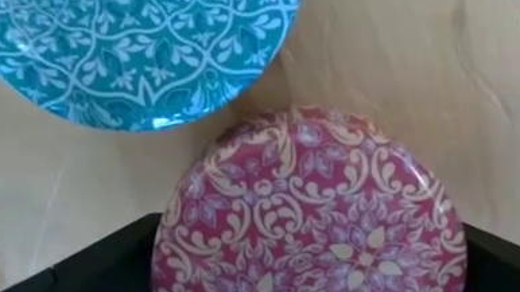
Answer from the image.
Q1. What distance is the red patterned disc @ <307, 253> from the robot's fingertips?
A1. 3.0 centimeters.

